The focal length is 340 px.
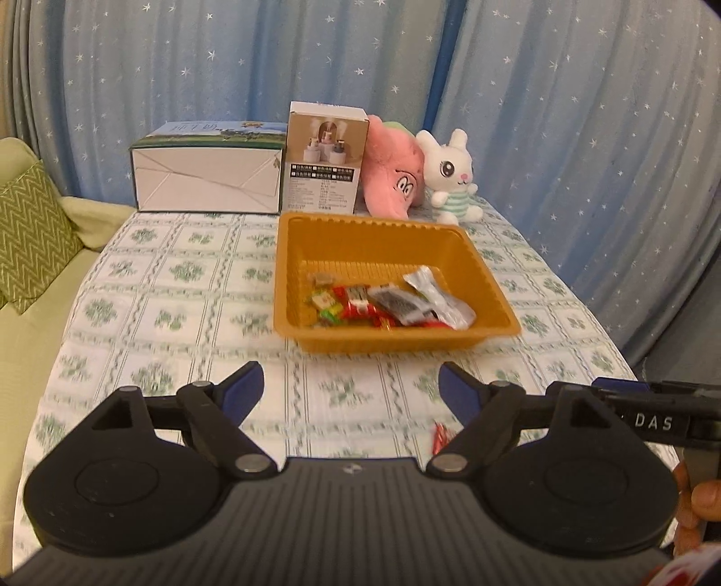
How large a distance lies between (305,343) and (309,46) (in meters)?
0.700

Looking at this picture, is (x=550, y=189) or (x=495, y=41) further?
(x=550, y=189)

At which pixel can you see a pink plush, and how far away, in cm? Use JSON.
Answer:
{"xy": [394, 171], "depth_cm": 58.4}

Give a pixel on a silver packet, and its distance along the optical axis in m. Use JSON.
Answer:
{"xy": [439, 297], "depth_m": 0.420}

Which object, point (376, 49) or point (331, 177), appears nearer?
point (331, 177)

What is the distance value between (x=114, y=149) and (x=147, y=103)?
0.234 m

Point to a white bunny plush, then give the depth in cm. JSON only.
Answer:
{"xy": [450, 175], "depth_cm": 56.2}

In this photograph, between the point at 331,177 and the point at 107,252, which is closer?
the point at 107,252

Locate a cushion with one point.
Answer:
[32,234]

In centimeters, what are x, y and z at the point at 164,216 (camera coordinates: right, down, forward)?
(-32.5, -12.0, 51.3)

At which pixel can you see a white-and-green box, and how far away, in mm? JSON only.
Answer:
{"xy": [207, 175], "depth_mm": 500}

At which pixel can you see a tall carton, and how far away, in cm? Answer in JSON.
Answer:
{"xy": [324, 164], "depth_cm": 54.4}

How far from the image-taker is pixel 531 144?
755 mm

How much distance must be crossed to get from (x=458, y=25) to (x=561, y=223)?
0.631m

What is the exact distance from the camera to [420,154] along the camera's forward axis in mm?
582

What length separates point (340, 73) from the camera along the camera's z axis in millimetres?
703

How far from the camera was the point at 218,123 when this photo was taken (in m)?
0.586

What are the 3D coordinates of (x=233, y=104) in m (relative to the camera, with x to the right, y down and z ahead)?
(-0.308, -0.470, 0.749)

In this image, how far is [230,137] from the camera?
510 mm

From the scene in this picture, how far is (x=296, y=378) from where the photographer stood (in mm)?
330

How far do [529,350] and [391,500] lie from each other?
43.5 centimetres

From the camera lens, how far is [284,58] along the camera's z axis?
0.698 meters

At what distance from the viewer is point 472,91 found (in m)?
0.645
